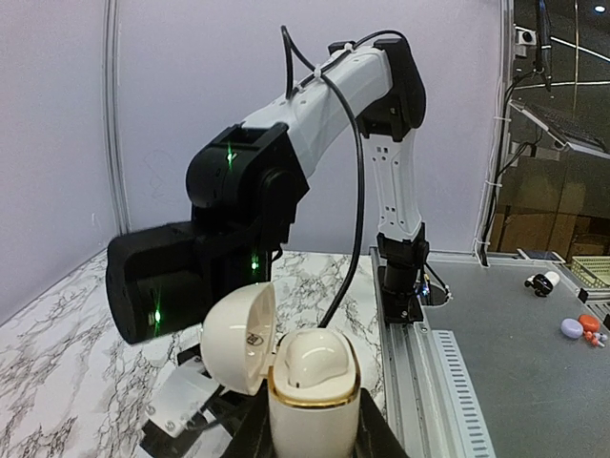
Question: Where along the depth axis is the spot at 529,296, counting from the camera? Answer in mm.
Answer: 580 millimeters

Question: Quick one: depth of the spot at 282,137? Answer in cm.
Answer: 21.8 centimeters

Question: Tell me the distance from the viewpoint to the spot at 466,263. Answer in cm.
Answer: 73.0 centimeters

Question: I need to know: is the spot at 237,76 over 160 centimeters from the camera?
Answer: Nope

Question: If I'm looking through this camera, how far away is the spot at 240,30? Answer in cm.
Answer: 65.3 centimeters

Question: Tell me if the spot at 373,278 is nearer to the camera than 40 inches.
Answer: Yep

